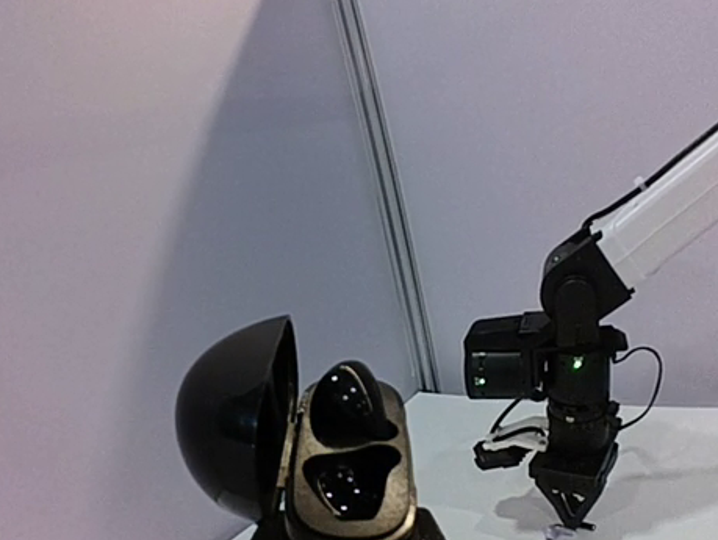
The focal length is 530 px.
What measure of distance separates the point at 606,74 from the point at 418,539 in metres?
0.71

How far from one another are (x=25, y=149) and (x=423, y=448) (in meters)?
0.62

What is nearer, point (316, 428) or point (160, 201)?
point (316, 428)

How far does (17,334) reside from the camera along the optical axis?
42.3 centimetres

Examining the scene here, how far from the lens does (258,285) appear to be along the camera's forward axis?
26.21 inches

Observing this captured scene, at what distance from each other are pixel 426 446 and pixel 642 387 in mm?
338

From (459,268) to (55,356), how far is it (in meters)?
0.62

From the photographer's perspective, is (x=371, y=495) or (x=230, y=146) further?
(x=230, y=146)

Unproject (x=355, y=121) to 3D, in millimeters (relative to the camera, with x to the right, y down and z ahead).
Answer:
(-5, -242, 844)

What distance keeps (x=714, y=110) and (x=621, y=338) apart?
37.0 cm

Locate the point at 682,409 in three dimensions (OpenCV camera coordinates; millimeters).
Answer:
(448, 194, 628)

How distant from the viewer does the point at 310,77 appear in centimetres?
76.2

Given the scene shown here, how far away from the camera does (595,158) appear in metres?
0.68

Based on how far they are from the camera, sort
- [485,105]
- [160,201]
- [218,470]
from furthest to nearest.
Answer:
[485,105] > [160,201] > [218,470]

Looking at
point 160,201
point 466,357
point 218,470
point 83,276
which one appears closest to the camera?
point 218,470

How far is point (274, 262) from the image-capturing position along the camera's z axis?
68.9 cm

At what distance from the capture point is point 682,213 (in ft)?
1.16

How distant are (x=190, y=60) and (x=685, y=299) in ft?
2.37

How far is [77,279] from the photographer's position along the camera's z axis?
1.557 ft

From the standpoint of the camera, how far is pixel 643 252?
0.37 metres

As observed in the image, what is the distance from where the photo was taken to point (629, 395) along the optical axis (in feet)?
2.38

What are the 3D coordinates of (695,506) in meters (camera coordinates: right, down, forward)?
(0.355, 0.249, 0.447)
